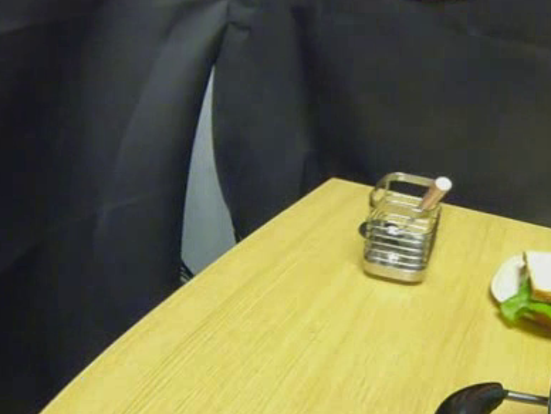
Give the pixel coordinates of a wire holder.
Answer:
(401,229)

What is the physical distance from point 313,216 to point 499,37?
17.21 inches

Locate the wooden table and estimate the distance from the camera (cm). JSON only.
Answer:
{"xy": [243, 387], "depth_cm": 35.3}

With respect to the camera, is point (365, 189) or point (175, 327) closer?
point (175, 327)

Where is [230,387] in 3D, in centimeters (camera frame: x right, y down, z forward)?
(-5.0, 16.0, 35.3)

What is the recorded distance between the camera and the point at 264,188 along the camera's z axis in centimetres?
95.9

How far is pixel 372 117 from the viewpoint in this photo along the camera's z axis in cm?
82.5

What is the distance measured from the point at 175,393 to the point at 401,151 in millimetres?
639

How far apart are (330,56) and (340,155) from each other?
0.733 ft

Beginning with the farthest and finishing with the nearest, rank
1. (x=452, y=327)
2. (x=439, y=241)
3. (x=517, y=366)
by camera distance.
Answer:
(x=439, y=241) → (x=452, y=327) → (x=517, y=366)

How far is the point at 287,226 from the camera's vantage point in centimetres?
62.6

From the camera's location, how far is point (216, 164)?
907 mm

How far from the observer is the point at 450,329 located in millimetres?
416

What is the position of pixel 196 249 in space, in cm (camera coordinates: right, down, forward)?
(-16.9, 9.2, 94.2)

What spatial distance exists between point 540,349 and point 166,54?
2.467ft

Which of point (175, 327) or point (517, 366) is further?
point (175, 327)

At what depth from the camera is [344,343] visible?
40.4 cm

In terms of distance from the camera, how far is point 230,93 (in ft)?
2.826

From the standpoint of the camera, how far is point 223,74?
84.3cm
